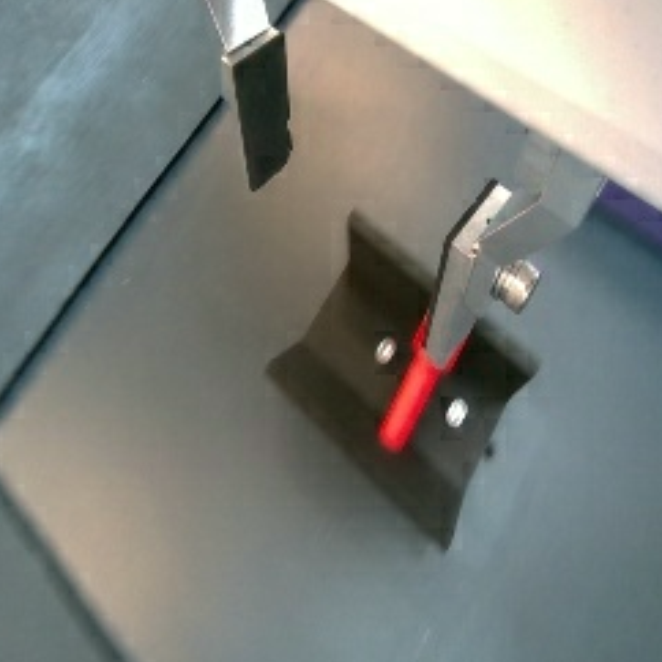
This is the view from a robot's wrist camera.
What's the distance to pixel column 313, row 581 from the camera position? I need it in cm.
24.6 centimetres
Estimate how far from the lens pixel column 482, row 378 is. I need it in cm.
26.0 centimetres
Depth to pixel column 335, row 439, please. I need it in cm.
23.0 centimetres
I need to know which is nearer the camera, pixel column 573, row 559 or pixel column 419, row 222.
pixel column 573, row 559
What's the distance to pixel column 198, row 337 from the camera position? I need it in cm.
28.8 centimetres
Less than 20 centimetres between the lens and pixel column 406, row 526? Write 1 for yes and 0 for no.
0
